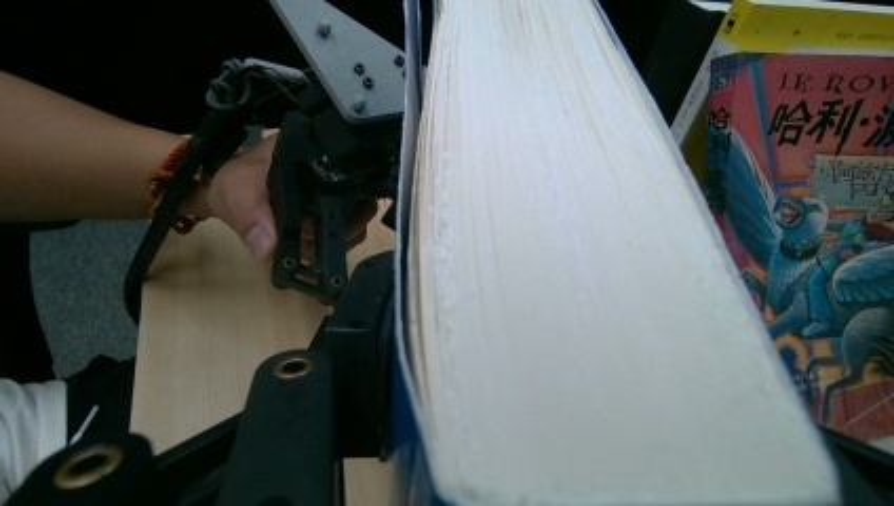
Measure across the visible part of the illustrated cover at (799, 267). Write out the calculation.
Physical size ≈ 19.6 cm
Edges: (799, 55), (799, 386)
Apparent size = 386 - 55 = 331 px
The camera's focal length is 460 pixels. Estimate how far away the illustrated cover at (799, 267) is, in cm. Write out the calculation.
Depth = focal length × physical size / apparent size = 460 × 19.6 / 331 = 27.2 cm
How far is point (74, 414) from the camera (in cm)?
32.9
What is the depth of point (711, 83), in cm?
25.1
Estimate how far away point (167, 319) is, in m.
0.310
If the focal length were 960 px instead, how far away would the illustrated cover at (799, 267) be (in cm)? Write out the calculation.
Depth = focal length × physical size / apparent size = 960 × 19.6 / 331 = 56.8 cm
